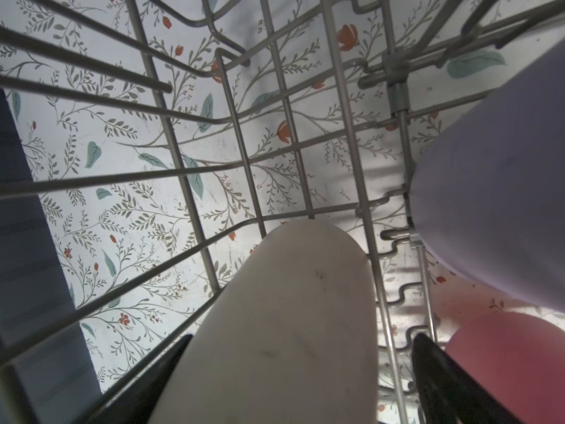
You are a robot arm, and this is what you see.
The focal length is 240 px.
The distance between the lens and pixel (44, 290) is 15.0 in.
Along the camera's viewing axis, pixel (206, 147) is 8.7 in out.
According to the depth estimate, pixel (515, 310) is 6.0 in from the camera.
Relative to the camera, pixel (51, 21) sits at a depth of 10.1 in.
